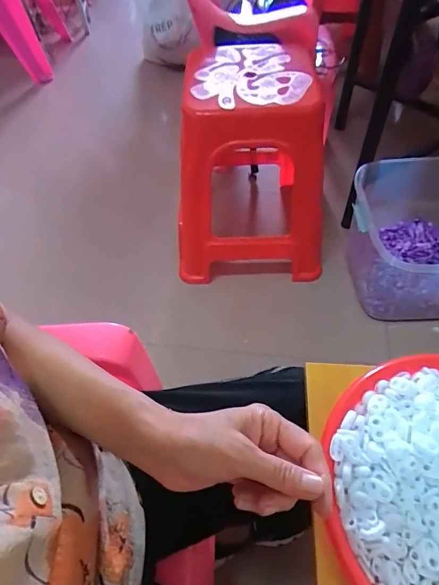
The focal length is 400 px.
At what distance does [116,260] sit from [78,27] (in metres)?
1.079

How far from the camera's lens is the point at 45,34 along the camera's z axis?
5.884 feet

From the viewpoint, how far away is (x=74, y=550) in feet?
0.932

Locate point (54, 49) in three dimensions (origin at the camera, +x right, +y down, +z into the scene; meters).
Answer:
(-0.753, -1.111, 1.805)

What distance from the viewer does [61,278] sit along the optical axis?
2.193 metres

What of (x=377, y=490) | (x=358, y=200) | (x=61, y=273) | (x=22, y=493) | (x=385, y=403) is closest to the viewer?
(x=22, y=493)

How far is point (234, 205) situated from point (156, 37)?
0.697 meters

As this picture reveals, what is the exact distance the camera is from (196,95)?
77.6 centimetres

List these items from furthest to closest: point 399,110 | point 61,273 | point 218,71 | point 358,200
point 61,273 → point 399,110 → point 358,200 → point 218,71

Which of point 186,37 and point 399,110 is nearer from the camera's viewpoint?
point 399,110

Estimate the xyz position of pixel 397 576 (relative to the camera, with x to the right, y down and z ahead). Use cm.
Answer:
(13.5, 21.5, 30.0)

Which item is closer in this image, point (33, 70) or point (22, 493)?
point (22, 493)

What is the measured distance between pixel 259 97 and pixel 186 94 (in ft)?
0.479

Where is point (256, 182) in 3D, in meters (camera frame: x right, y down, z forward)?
(0.122, -0.358, 1.290)

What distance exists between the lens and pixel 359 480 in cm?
33.0

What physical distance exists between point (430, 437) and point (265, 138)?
609mm

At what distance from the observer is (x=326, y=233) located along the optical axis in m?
1.269

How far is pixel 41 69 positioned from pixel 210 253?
1149 millimetres

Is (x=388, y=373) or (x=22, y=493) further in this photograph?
(x=388, y=373)

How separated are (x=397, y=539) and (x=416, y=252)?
0.765 m

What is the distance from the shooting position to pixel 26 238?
2.146 m

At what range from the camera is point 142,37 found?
1.580 metres

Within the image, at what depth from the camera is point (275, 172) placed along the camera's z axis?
1.186 meters
